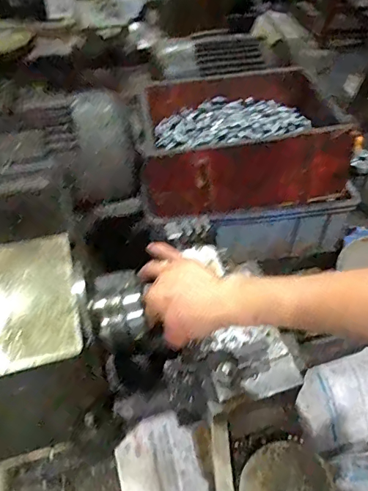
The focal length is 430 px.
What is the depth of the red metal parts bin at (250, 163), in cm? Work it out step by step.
Endpoints: (144, 152), (356, 127)
Actual size ≈ 39.9 cm
Size in pixels = √((356 - 144)² + (152 - 127)²) = 213 px
Distance = focal length × actual size / size in pixels = 430 × 39.9 / 213 = 80.5 cm
